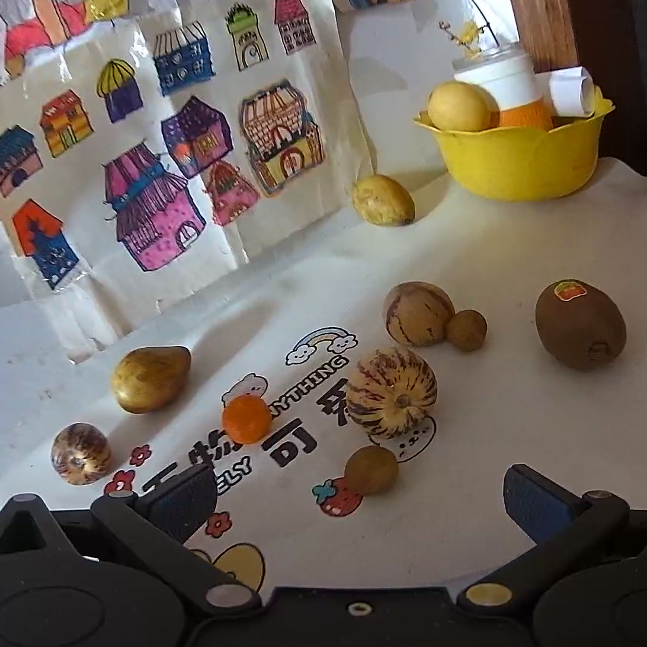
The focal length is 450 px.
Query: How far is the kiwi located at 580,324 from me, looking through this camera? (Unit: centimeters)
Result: 23.8 cm.
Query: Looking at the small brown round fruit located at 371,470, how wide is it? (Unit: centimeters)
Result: 3.0 cm.
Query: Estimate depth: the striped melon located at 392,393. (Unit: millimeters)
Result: 242 mm.
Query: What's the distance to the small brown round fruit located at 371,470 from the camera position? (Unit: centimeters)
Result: 23.4 cm.
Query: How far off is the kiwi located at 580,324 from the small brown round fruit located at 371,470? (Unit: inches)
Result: 5.8 in.
